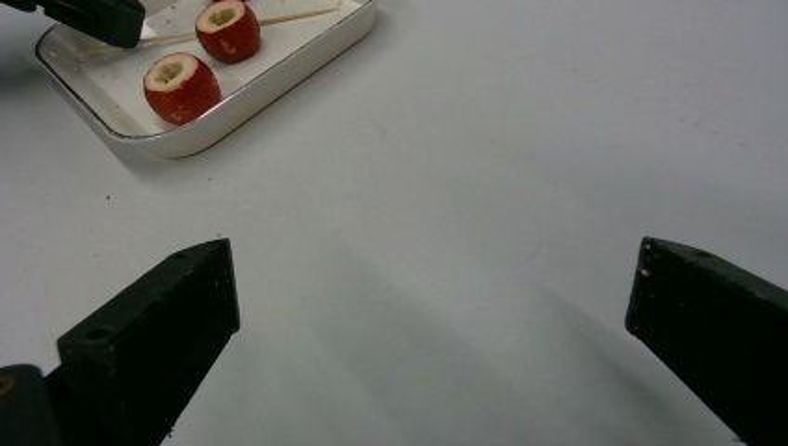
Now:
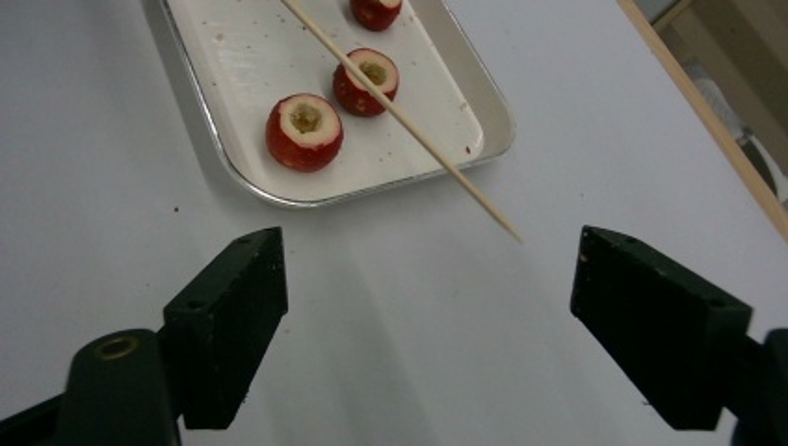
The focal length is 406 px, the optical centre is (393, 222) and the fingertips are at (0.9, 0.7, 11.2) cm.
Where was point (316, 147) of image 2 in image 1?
[181, 85]
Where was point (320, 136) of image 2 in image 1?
[182, 75]
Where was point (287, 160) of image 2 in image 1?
[173, 114]
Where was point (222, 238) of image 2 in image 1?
[151, 209]
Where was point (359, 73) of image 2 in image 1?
[209, 23]
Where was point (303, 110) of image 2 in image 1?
[165, 68]
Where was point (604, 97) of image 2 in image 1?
out of view
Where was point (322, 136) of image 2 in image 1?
[183, 75]
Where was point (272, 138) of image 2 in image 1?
[151, 102]
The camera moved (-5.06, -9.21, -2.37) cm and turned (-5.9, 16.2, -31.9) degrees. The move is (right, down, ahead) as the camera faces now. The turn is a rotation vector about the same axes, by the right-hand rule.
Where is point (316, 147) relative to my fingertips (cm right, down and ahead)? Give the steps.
Same point in image 1: (181, 85)
Lens distortion: small
Corrected for the turn = (181, 85) rotated by (5.9, -16.2, 31.9) degrees = (149, -146)
Shift in y = -146 - 147 = -293 px
Pixels from centre = -146 - 222 = -368 px
Depth = (focal length × move down - pixels from centre × move ahead) / shift = (406 × (-9.21) - (-368) × (-2.37)) / (-293) = (-3739.26 - 872.16) / (-293) = -4611.42 / (-293) = 15.7 cm
Right of the camera = (x - centre x) × depth / focal length = (316 - 393) × 15.7 / 406 = -3.0 cm
Down from the camera = (y - centre y) × depth / focal length = (147 - 222) × 15.7 / 406 = -2.9 cm
Offset = (right, down, depth) - fingertips = (-3.0, -2.9, 15.7) - (0.9, 0.7, 11.2) = (-3.9, -3.6, 4.5) cm
Between the fingers? no
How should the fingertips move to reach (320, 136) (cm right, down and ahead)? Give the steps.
Same point in image 1: (182, 75)
Lens distortion: small
Corrected for the turn = (182, 75) rotated by (5.9, -16.2, 31.9) degrees = (156, -156)
Shift in y = -156 - 136 = -292 px
Pixels from centre = -156 - 222 = -378 px
Depth = (focal length × move down - pixels from centre × move ahead) / shift = (406 × (-9.21) - (-378) × (-2.37)) / (-292) = (-3739.26 - 895.86) / (-292) = -4635.12 / (-292) = 15.9 cm
Right of the camera = (x - centre x) × depth / focal length = (320 - 393) × 15.9 / 406 = -2.9 cm
Down from the camera = (y - centre y) × depth / focal length = (136 - 222) × 15.9 / 406 = -3.4 cm
Offset = (right, down, depth) - fingertips = (-2.9, -3.4, 15.9) - (0.9, 0.7, 11.2) = (-3.8, -4.1, 4.7) cm
Between the fingers? no
